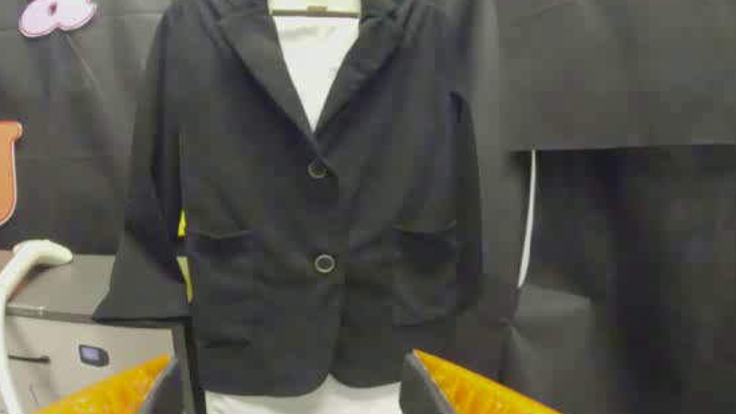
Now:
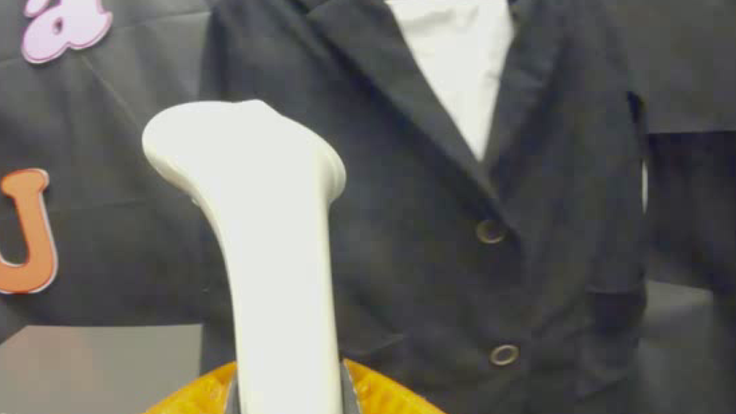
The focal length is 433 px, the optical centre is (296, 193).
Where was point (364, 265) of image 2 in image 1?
[229, 178]
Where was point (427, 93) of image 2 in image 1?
[286, 78]
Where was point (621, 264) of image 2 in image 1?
[430, 215]
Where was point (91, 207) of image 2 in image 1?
[53, 159]
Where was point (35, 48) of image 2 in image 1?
[30, 25]
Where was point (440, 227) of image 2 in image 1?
[276, 163]
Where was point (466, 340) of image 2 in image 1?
[297, 248]
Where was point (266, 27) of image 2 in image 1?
[194, 29]
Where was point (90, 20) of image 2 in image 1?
[78, 8]
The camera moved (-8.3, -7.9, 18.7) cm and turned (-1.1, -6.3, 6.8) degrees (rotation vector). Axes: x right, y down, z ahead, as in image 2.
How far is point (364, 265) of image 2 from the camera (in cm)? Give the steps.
Match in image 1: (229, 178)
Lens distortion: too large to triangulate
Depth ≈ 31.0 cm
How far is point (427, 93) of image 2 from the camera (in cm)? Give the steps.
Match in image 1: (286, 78)
Lens distortion: too large to triangulate
Depth ≈ 30.6 cm
